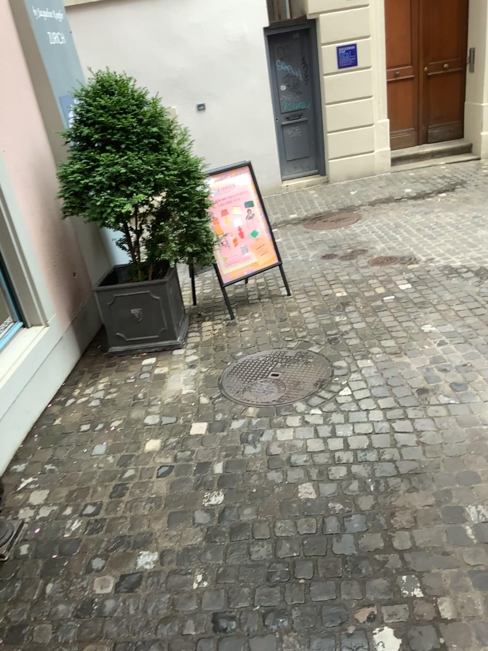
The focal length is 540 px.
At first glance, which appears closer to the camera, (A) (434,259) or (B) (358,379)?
(B) (358,379)

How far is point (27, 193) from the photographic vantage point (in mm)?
3469

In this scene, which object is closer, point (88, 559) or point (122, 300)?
point (88, 559)

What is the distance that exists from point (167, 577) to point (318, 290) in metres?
2.93

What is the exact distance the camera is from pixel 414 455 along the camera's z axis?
8.28 ft

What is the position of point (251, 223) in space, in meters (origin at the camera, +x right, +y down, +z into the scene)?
(0.07, -0.78, 4.43)

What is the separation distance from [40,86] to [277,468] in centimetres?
301

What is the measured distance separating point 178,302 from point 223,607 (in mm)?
2413

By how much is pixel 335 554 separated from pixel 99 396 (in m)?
1.92

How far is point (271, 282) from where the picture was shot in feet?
16.0

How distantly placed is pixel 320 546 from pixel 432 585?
0.43m

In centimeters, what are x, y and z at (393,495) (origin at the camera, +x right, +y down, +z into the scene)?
(65, 77, 233)

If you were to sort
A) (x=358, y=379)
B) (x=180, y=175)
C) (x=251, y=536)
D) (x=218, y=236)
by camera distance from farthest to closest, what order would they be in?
(x=218, y=236) → (x=180, y=175) → (x=358, y=379) → (x=251, y=536)

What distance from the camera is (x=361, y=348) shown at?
3.53 m

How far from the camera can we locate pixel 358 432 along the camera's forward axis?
2.74 m

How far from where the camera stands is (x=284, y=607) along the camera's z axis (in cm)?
194

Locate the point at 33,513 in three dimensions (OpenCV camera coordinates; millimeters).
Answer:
(-994, 924, 2555)

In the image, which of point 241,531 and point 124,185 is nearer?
point 241,531

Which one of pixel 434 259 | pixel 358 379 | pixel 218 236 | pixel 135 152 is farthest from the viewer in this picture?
pixel 434 259

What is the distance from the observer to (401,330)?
12.0 ft

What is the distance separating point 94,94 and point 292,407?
2.39 metres

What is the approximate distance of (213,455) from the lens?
276 centimetres

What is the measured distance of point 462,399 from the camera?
2840 mm
